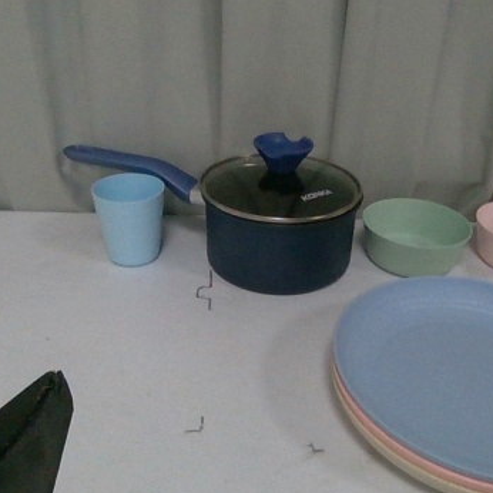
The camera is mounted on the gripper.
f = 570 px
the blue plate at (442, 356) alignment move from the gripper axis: 166mm right and 246mm down
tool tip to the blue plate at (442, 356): 422mm
